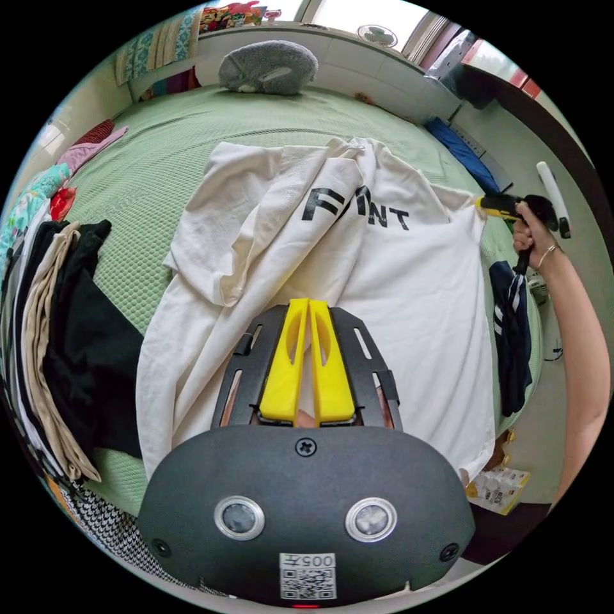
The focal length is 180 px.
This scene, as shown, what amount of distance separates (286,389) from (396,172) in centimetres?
34.6

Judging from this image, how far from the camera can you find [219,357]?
0.125 m

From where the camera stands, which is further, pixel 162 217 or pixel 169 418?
pixel 162 217

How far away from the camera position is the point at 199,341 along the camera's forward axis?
133 mm

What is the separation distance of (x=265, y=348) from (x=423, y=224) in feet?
0.963

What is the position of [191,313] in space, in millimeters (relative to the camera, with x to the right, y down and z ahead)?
(-105, 1, 138)

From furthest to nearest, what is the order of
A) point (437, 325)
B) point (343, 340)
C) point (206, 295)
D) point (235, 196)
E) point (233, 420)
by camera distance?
point (437, 325) > point (235, 196) > point (206, 295) > point (343, 340) > point (233, 420)

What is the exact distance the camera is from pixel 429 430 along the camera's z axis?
160 millimetres

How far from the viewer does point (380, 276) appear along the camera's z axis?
191mm

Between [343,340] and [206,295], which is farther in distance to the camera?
[206,295]

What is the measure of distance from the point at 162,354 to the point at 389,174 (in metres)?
0.381

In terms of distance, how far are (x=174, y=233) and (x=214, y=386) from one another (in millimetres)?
159

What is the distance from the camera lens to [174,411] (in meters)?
0.113

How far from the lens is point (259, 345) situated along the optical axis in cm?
8.7

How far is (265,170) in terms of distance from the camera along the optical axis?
0.524 feet

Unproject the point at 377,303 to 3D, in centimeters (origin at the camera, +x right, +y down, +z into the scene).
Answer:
(7.2, -0.9, 18.3)

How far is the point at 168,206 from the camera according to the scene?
14.9 cm

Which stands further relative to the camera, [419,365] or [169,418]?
[419,365]

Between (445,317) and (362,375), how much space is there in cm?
19.5

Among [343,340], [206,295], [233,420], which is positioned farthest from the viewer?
[206,295]

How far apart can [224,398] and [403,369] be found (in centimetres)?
17.0

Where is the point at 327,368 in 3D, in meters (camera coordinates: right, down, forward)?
(0.008, 0.026, 0.079)

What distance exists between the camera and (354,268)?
185mm
